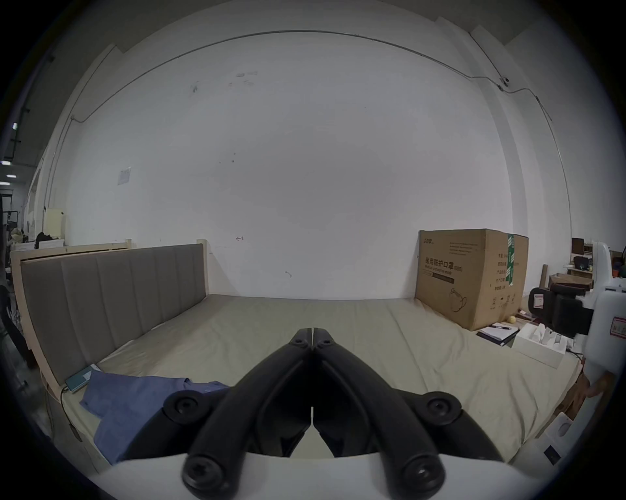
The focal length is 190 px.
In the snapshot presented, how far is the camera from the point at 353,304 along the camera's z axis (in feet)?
3.616

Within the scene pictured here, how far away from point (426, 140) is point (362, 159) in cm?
65.2

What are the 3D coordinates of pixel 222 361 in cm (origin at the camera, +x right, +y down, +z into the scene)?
(-29.3, 36.0, 48.5)

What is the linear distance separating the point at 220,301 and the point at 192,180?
2.988ft

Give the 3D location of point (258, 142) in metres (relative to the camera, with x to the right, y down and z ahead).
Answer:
(-0.394, -0.778, 1.141)

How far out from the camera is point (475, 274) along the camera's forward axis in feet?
2.175

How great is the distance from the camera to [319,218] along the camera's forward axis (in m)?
1.188

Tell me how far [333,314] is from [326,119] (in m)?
1.327

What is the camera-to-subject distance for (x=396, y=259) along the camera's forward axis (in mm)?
1220

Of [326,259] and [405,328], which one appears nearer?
[405,328]

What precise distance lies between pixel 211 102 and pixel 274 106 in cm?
61.4

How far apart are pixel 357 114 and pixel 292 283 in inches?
52.99

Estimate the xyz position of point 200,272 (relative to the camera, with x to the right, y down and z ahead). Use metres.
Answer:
(-0.735, 0.144, 1.056)

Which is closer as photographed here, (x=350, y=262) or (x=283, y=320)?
(x=283, y=320)

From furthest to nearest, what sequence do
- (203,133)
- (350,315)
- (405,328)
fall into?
1. (203,133)
2. (350,315)
3. (405,328)

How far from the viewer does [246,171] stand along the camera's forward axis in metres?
1.152

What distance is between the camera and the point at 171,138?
1.104 meters

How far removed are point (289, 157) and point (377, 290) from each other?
1106 mm

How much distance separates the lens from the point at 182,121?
3.600 ft

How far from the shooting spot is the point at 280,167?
1.159 m

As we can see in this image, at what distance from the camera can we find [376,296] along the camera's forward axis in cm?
122.8

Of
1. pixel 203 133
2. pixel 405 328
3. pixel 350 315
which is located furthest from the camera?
pixel 203 133

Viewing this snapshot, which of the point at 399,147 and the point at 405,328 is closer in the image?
the point at 405,328
